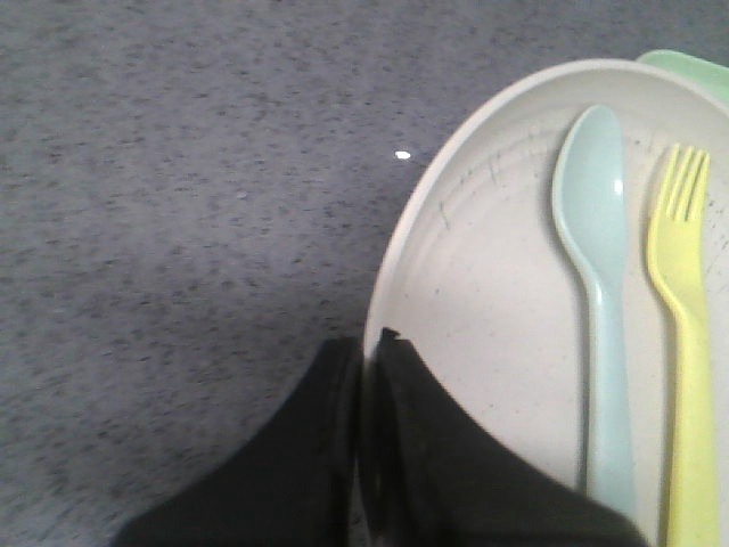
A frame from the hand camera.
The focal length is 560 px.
Estimate the distance from the camera to the spot at (633,34).
=> That's 14.5 inches.
Please compare the spot at (93,431) and the spot at (347,283) and say which is nearer to the camera.
=> The spot at (93,431), by the look of it.
From where this photo was taken, how far away is the spot at (705,161)?
=> The camera is 8.0 inches from the spot at (705,161).
Could you estimate how far the spot at (124,174) is from the camera?
=> That's 10.0 inches.
Please report the distance between the lens and the spot at (654,187).
=> Approximately 8.1 inches.
